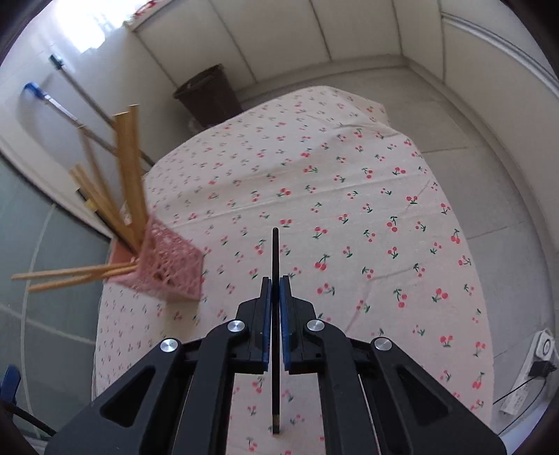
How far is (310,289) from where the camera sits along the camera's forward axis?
0.20 metres

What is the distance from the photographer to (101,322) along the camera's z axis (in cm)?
30.1

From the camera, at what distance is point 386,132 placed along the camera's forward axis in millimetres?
262

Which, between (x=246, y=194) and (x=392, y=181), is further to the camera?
(x=246, y=194)

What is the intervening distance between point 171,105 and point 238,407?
115.8cm

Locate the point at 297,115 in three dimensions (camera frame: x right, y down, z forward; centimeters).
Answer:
(3.8, -20.2, 33.6)

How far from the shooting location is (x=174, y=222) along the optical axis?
33.2 centimetres

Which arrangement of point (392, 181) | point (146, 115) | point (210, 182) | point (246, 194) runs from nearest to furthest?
point (392, 181)
point (246, 194)
point (210, 182)
point (146, 115)

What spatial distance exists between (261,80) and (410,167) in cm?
100.4

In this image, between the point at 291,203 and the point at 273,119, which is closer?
the point at 291,203

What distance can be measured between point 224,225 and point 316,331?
233 millimetres

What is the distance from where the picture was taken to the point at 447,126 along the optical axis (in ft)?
1.67

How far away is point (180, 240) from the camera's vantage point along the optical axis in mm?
238

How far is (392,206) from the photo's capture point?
8.27 inches

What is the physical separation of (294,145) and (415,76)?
3.294ft

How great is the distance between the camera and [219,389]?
1.77 inches

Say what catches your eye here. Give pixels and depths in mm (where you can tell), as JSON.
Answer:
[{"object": "white power strip", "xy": [521, 399]}, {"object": "basket", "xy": [171, 266], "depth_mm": 214}, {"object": "thin black chopstick", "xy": [275, 252]}]

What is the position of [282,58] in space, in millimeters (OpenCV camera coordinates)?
(32, -835, 795)
